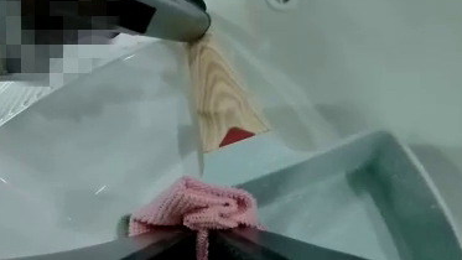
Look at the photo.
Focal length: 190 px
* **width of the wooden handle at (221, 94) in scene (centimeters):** 3.5
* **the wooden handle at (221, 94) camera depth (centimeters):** 11.2
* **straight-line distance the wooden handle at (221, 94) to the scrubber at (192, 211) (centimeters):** 7.2
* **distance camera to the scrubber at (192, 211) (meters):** 0.104
